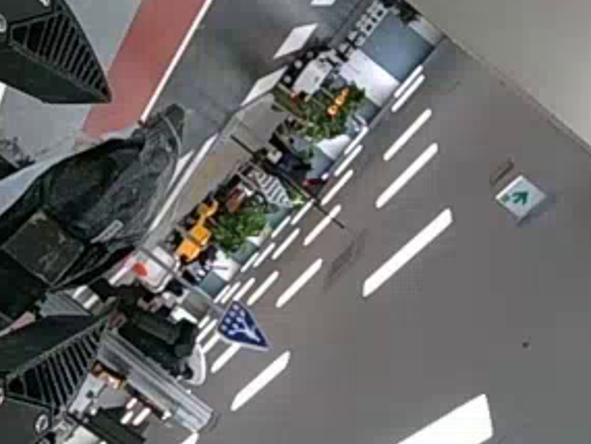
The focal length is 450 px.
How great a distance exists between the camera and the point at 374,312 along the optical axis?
446.8cm

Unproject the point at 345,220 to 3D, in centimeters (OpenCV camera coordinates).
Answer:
(89.8, -2.5, 838.0)

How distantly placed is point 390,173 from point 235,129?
2.88m

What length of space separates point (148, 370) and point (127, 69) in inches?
73.14

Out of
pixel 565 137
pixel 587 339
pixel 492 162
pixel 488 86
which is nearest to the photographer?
pixel 587 339

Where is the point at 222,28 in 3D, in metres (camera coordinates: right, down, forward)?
(-0.627, -1.669, 3.768)

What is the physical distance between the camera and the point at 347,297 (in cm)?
545.0

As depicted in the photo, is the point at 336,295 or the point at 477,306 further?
the point at 336,295

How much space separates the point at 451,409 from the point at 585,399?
2.617 feet

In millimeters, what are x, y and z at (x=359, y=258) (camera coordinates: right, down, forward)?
(851, 486, 6139)

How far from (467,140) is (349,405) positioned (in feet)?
12.01

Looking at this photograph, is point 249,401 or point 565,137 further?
point 249,401

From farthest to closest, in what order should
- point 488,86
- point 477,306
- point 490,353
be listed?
point 488,86
point 477,306
point 490,353

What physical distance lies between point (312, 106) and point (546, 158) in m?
6.39

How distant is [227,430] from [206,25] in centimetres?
480.3

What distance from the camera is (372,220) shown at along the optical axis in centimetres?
681.7

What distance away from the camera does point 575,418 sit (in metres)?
1.92

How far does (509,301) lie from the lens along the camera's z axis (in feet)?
9.19

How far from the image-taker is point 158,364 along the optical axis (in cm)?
188.9

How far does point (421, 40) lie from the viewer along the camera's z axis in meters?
13.20

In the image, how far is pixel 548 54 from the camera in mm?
1956

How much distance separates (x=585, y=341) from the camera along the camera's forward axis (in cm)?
212.7

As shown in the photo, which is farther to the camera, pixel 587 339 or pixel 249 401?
pixel 249 401
